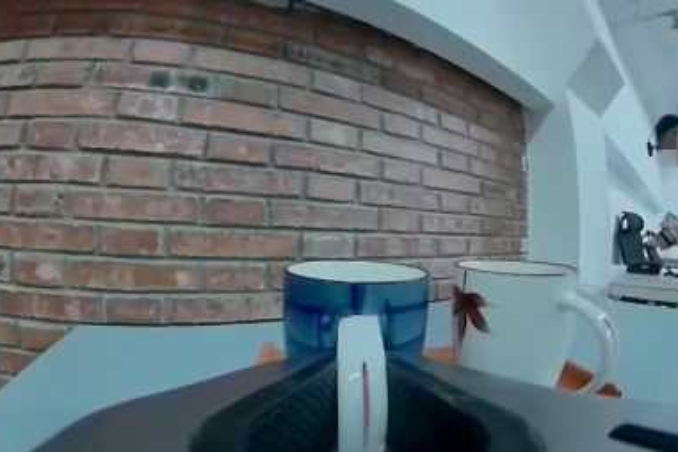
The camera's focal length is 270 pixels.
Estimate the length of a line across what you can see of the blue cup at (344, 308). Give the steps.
Real size ≈ 6.6 cm
Endpoints: (283, 308), (426, 308)
Size in pixels = 426 - 283 = 143 px
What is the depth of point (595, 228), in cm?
80.3
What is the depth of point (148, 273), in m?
0.386
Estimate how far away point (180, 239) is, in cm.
41.2
